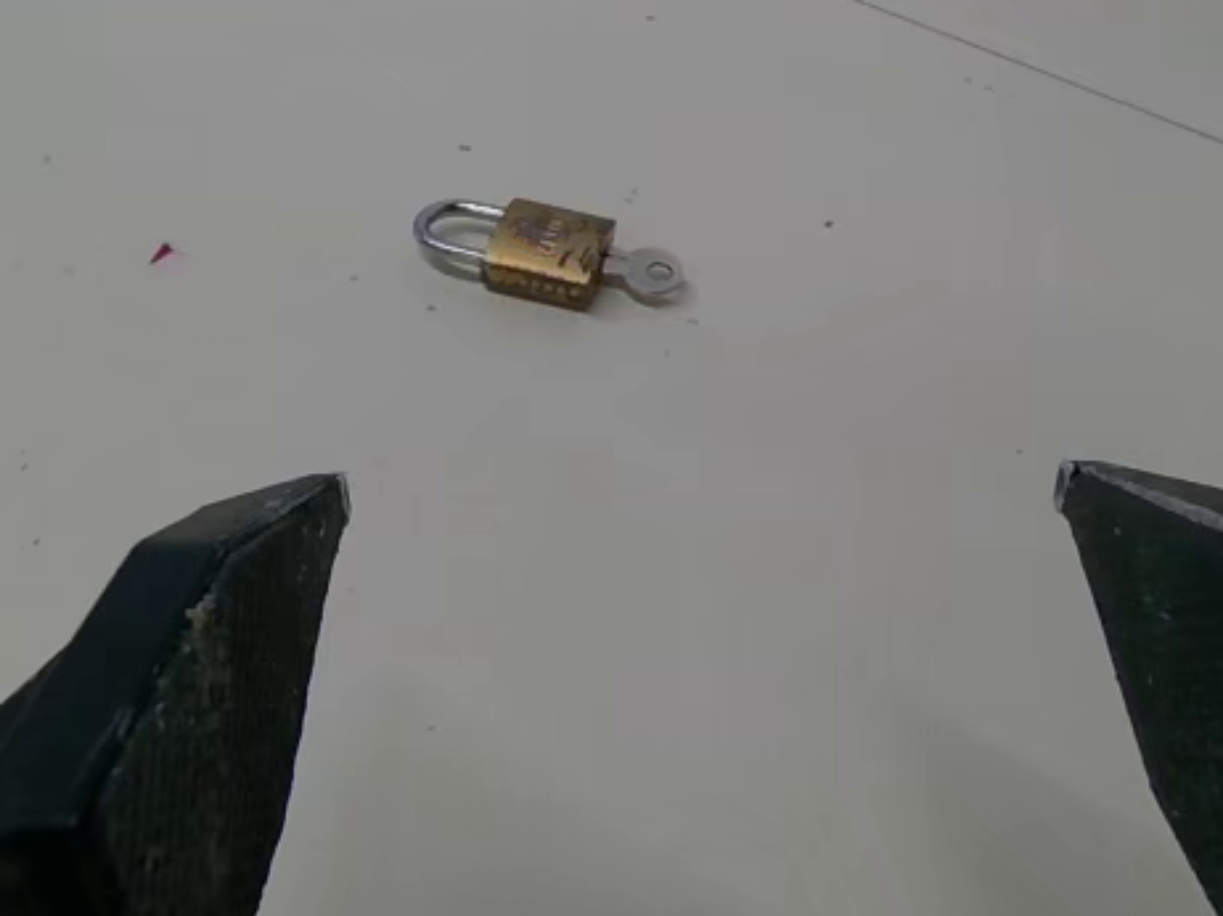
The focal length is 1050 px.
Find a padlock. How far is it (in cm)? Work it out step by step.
Position in the image: (551, 255)
Edges: (414, 224), (685, 284)
Apparent size = sqrt((685 - 414)^2 + (284 - 224)^2) = 278 px
Physical size: about 6.0 cm
Depth = focal length * physical size / apparent size = 1050 * 6.0 / 278 = 22.7 cm
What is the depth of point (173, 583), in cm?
7.2
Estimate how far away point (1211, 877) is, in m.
0.077
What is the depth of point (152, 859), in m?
0.062
